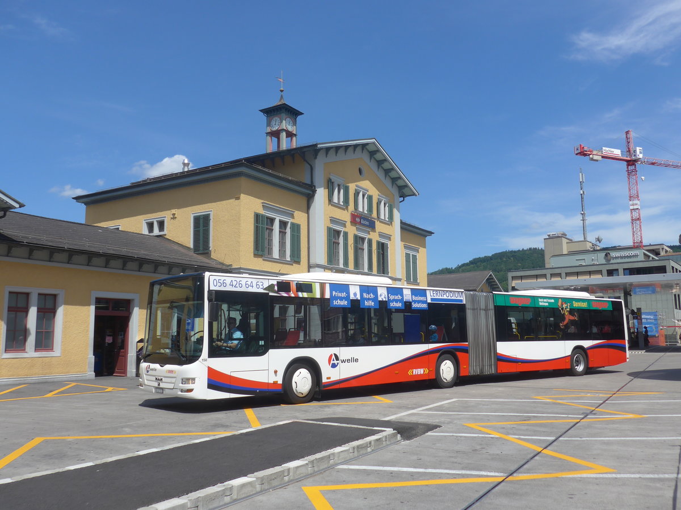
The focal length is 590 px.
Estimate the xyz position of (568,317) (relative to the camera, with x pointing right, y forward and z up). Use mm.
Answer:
(7908, 20312, -2157)

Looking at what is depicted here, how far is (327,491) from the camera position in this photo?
19.5 ft

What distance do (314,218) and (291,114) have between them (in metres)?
9.96

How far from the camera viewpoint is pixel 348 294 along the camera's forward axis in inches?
576

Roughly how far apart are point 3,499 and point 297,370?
8057 millimetres

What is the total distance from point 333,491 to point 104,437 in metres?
4.53

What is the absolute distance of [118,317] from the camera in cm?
2023

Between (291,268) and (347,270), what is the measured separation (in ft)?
12.3

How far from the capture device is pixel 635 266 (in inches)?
2581

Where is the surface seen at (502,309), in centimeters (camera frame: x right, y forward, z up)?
(512, 1848, -173)

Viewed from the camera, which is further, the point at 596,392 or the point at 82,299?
the point at 82,299

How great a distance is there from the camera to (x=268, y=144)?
35062mm

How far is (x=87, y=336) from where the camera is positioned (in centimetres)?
1862

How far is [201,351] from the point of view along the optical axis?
1155 cm

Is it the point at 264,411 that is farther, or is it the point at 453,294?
the point at 453,294

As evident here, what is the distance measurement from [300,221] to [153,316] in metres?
15.3

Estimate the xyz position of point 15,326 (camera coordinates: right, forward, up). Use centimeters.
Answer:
(-937, 1684, -207)

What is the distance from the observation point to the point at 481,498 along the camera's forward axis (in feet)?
18.4

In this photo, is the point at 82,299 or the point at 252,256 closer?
the point at 82,299

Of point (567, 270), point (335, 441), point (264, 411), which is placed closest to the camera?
point (335, 441)

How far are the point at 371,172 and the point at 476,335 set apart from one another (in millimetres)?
17152

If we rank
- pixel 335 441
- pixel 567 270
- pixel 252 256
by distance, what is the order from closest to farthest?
pixel 335 441 < pixel 252 256 < pixel 567 270

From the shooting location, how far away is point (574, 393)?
14883 mm
